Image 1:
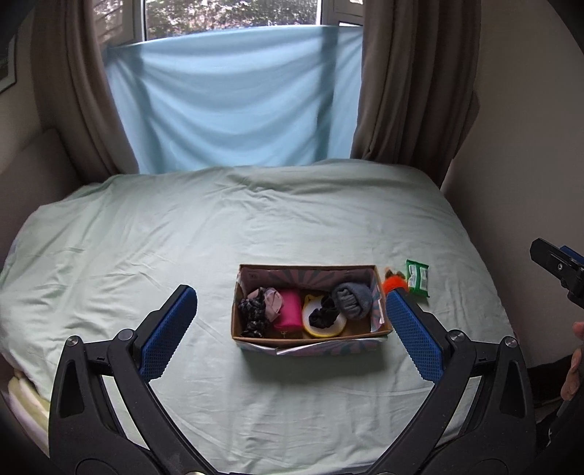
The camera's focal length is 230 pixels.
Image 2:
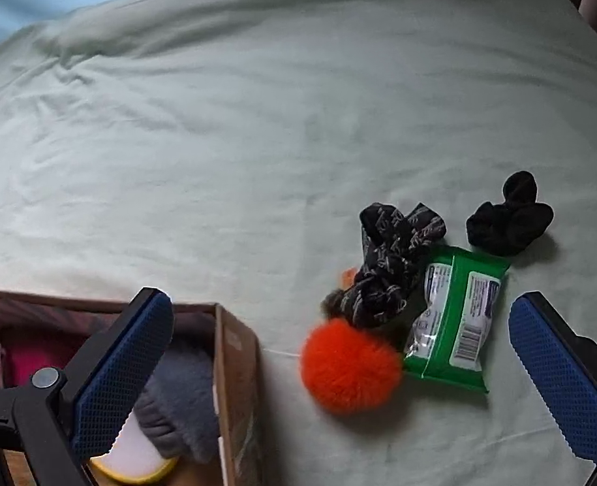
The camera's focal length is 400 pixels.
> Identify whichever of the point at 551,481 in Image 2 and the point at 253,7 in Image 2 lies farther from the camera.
Of the point at 551,481 in Image 2 and the point at 253,7 in Image 2, the one farther from the camera is the point at 253,7 in Image 2.
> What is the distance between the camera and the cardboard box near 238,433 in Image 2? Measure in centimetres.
The distance between the lens and the cardboard box near 238,433 in Image 2 is 22.9 cm.
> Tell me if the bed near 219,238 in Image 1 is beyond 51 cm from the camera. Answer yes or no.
Yes.
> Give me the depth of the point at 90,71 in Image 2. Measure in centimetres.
The distance from the camera to the point at 90,71 in Image 2 comes out to 48.6 cm.
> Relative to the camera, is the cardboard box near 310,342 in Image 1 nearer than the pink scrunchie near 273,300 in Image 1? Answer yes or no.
Yes.
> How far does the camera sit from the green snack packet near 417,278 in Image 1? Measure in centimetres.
In camera coordinates, the green snack packet near 417,278 in Image 1 has a depth of 53.0 cm.
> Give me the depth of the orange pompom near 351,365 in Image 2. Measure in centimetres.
The orange pompom near 351,365 in Image 2 appears at a camera distance of 26.3 cm.
